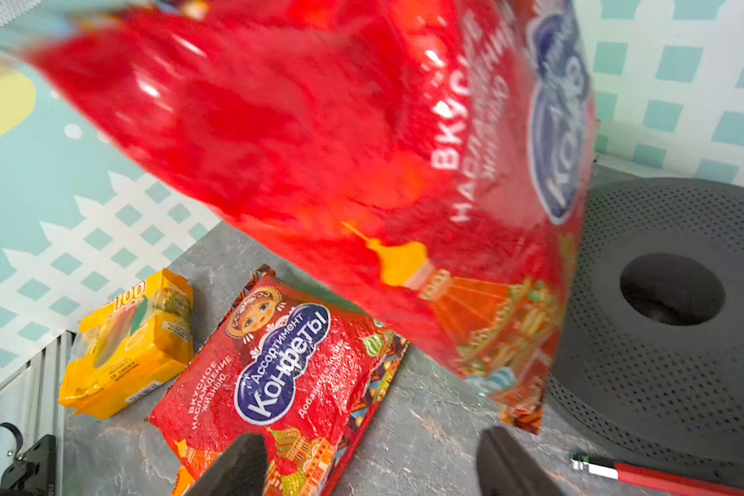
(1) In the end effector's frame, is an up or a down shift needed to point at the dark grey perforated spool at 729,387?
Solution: Down.
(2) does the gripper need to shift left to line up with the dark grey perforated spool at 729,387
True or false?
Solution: False.
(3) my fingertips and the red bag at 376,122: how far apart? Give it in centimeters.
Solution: 8.5 cm.
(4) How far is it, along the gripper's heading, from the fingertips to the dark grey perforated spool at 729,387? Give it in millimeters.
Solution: 78 mm.
